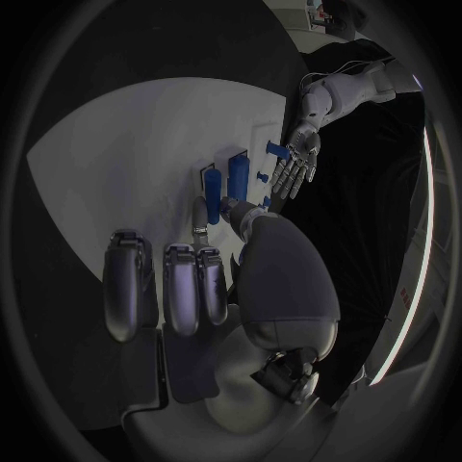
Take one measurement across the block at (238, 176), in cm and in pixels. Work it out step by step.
Real span ~ 2.3 cm
Opposite edges: (229, 176), (249, 177)
Apparent span = sqrt((249 - 229)**2 + (177 - 176)**2) = 20 px
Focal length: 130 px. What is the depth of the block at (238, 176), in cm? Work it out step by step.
Distance from the camera = focal length * real span / apparent span = 130 * 2.3 / 20 = 14.9 cm
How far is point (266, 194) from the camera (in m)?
0.327
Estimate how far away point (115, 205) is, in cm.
7.2
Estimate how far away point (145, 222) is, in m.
0.099
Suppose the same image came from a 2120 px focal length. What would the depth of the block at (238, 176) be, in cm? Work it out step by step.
Distance from the camera = focal length * real span / apparent span = 2120 * 2.3 / 20 = 243.8 cm
